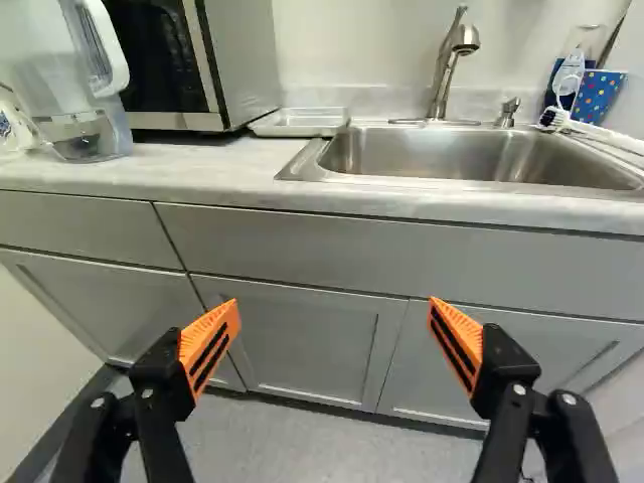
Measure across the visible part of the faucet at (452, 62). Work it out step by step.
Real span ≈ 23.9 cm
Edge pixels: (427, 116), (470, 24)
Apparent span = √((470 - 427)² + (116 - 24)²) = 102 px
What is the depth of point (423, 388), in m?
0.632
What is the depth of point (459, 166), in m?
0.711
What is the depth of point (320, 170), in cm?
40.0
